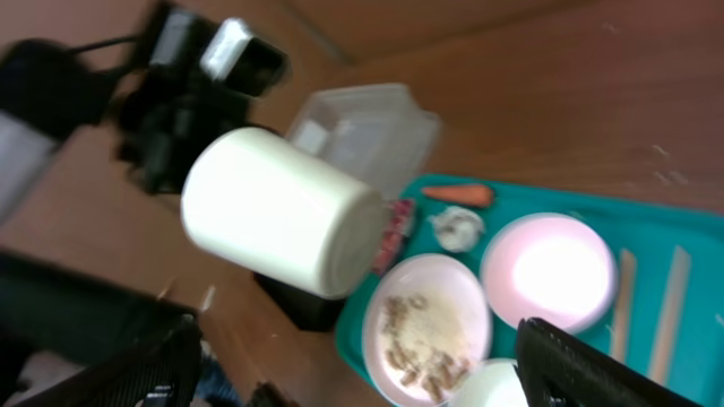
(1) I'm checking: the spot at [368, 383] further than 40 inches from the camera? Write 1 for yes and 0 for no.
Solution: 0
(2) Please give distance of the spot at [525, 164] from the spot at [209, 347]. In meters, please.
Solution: 0.776 meters
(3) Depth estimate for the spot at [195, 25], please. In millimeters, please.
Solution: 274 millimeters
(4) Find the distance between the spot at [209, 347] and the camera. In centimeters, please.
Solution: 84.6 centimeters
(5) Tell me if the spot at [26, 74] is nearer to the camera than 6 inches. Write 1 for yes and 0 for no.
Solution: 0
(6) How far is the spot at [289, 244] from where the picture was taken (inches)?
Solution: 7.0 inches
